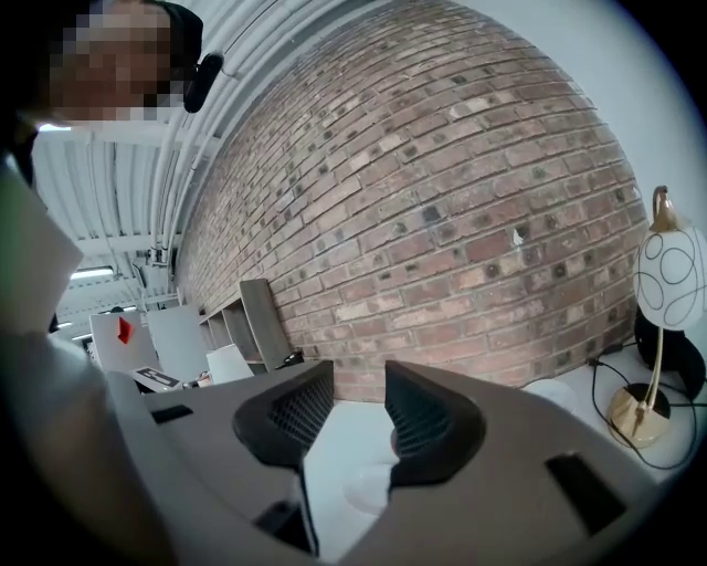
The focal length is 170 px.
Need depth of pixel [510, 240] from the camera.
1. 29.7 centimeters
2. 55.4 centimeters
1. 29.7 centimeters
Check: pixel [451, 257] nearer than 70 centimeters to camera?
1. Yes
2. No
1. Yes
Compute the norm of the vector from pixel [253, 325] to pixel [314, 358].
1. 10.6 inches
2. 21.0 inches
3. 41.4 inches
1. 10.6 inches
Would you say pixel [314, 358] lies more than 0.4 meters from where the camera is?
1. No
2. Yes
2. Yes
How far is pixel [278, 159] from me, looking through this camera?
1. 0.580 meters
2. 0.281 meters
1. 0.580 meters
